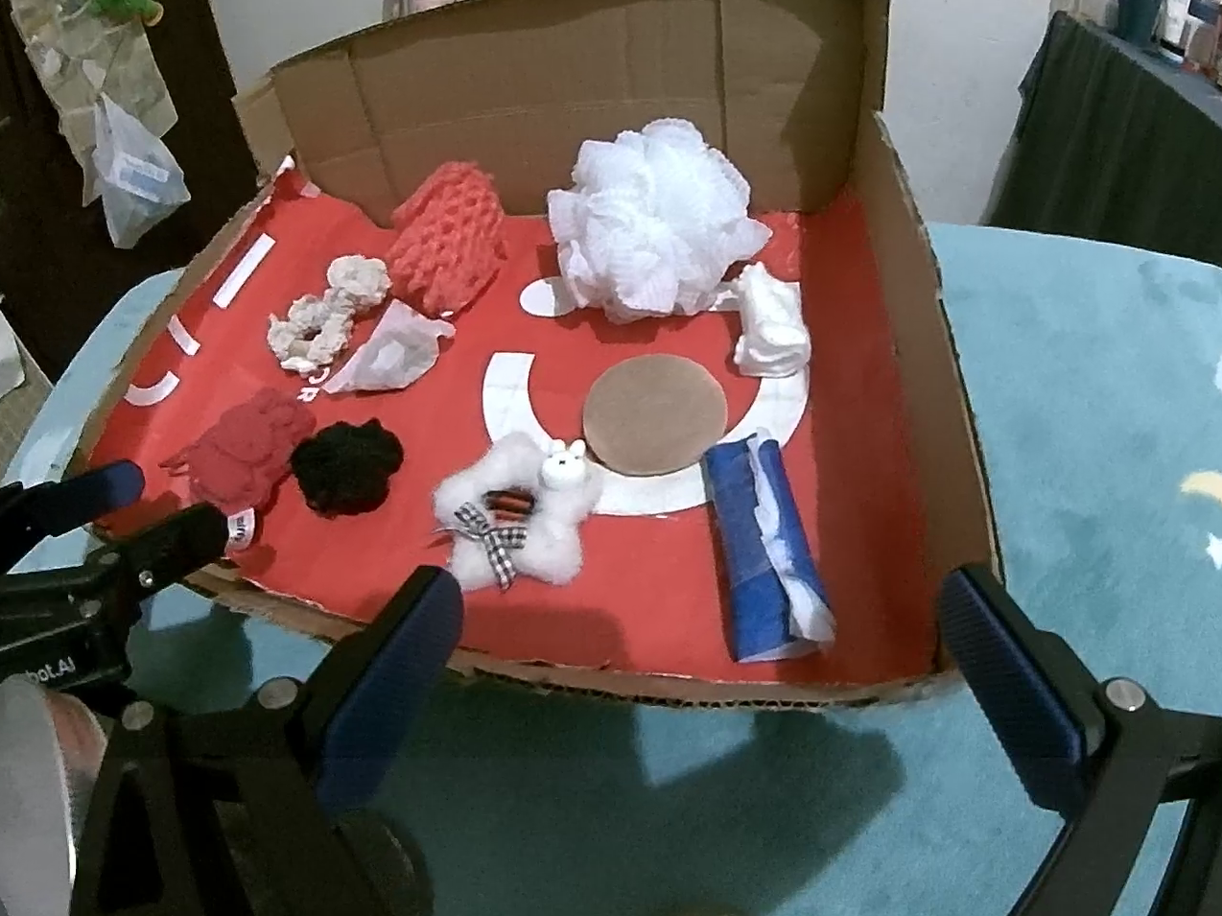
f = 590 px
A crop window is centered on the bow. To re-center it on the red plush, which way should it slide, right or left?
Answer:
Left
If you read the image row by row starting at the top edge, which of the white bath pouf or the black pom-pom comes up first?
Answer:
The white bath pouf
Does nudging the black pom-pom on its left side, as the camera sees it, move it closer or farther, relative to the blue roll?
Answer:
Closer
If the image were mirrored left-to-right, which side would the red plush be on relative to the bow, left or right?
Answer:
Right
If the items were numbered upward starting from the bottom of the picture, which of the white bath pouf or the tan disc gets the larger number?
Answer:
The white bath pouf
